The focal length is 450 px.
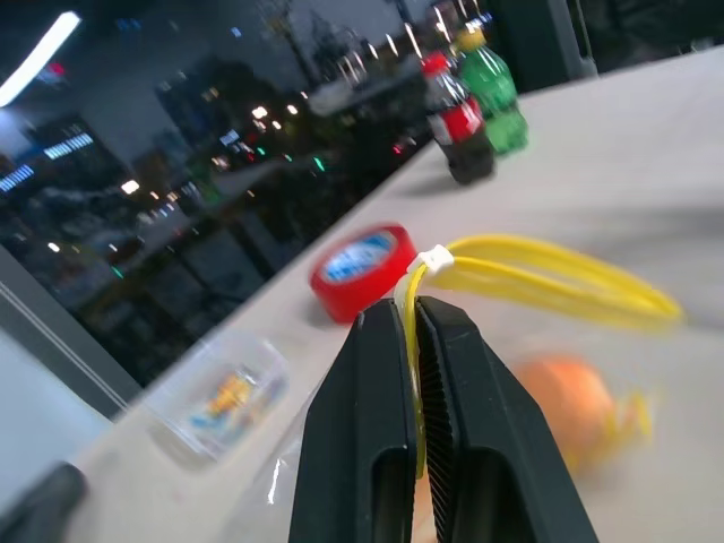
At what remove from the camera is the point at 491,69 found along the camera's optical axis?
520 mm

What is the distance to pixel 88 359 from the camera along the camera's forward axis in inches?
24.43

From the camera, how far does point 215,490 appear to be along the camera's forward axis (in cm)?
32.2

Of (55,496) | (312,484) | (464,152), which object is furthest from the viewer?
(464,152)

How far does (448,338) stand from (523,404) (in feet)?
0.052

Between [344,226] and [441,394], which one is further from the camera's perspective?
[344,226]

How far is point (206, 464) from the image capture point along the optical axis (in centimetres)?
34.8

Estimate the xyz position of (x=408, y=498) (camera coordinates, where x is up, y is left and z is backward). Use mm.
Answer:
(-30, -6, -62)

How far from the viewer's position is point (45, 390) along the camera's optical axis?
605 mm

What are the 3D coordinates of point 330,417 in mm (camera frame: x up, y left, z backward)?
(-20, 5, -66)

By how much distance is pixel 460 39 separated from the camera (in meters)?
0.516

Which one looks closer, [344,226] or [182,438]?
[182,438]

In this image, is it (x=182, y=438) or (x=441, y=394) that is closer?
(x=441, y=394)

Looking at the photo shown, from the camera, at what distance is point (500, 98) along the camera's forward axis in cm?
53.1

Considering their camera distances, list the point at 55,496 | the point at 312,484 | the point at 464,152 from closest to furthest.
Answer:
the point at 312,484 → the point at 55,496 → the point at 464,152

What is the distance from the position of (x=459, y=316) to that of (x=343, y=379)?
0.026 metres

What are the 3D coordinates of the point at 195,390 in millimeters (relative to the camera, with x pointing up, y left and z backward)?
(-103, 155, -416)

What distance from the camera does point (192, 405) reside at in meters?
0.398

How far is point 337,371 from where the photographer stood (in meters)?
0.075

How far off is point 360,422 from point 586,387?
0.559 feet

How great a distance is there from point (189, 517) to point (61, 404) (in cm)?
42.1

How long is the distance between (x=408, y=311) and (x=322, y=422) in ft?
0.119

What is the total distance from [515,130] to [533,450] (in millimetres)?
552
